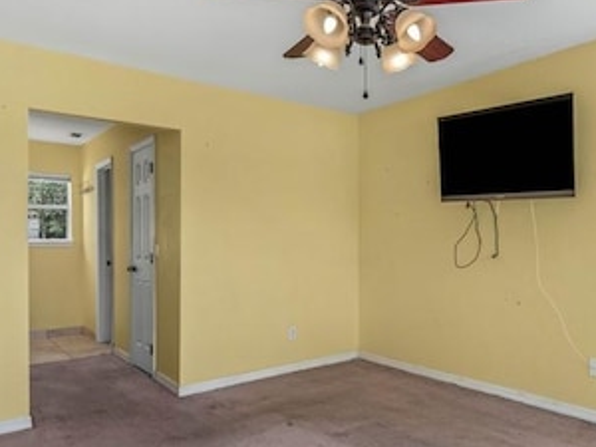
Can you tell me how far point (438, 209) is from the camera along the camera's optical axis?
446cm

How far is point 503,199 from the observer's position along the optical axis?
148 inches

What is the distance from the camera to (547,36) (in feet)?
10.5

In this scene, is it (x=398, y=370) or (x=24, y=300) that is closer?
(x=24, y=300)

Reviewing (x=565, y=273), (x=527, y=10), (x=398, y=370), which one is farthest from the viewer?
(x=398, y=370)

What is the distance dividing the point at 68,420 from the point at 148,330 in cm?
130

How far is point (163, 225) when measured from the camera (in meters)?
4.92

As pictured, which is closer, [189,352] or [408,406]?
[408,406]

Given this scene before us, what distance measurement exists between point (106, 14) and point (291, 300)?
2.79 meters

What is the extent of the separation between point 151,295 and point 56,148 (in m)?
3.28

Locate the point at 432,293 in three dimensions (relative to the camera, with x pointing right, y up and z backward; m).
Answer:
(1.24, -0.63, -4.53)

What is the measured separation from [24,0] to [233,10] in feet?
3.58

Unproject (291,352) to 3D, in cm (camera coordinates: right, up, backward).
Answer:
(-1, -124, -505)

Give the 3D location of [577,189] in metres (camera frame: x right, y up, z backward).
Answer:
(1.93, 0.23, -3.27)

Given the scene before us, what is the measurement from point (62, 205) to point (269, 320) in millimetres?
3873

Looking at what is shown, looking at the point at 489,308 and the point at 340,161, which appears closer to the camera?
the point at 489,308

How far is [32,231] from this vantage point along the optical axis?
288 inches

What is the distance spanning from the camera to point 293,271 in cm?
509

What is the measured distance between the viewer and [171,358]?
4.68 metres

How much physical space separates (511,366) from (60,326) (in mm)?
5742

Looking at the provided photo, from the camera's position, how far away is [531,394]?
3.57 meters

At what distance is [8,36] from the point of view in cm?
384

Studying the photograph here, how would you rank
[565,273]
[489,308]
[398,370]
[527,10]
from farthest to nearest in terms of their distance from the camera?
1. [398,370]
2. [489,308]
3. [565,273]
4. [527,10]
